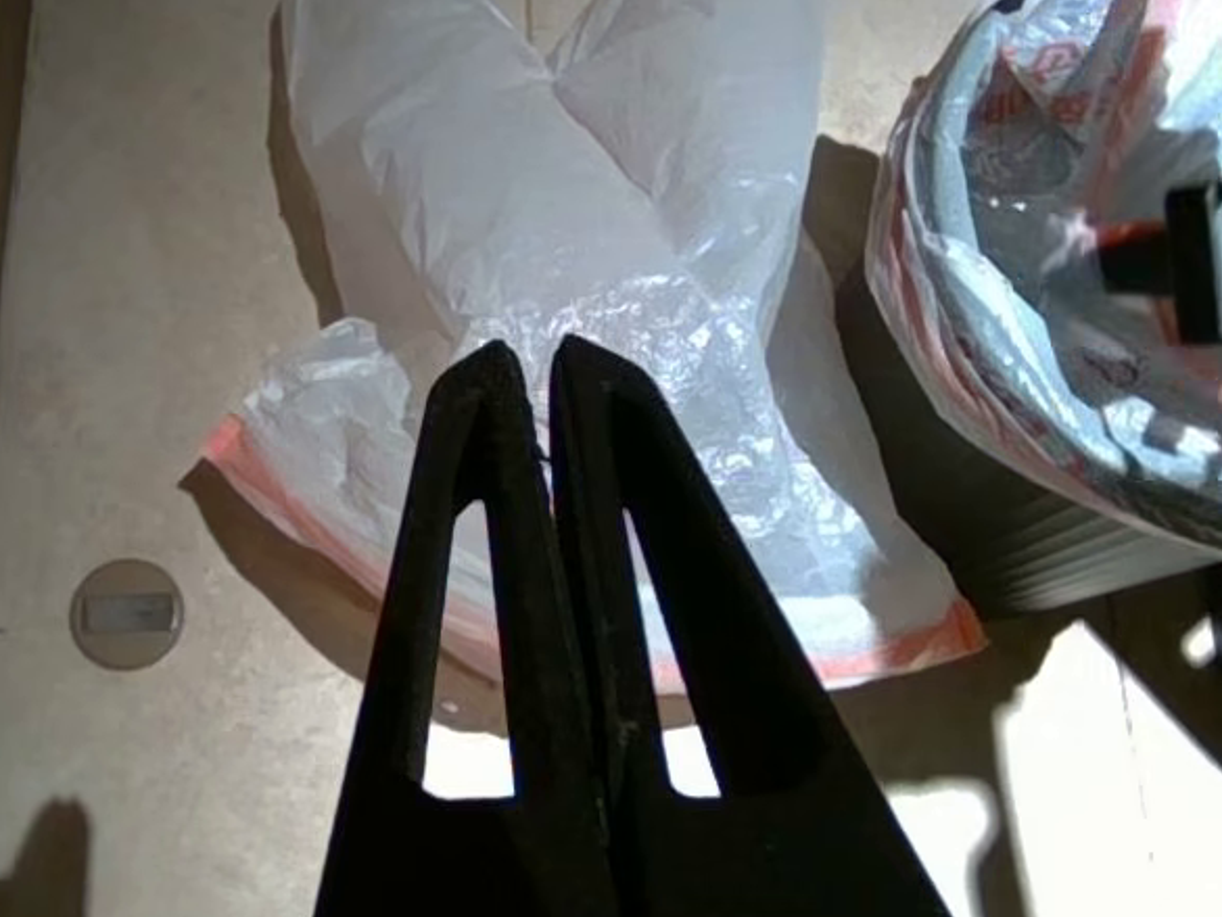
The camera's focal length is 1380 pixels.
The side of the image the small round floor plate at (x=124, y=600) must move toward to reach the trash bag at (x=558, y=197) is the right.
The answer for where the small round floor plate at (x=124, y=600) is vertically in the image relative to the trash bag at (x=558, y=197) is down.
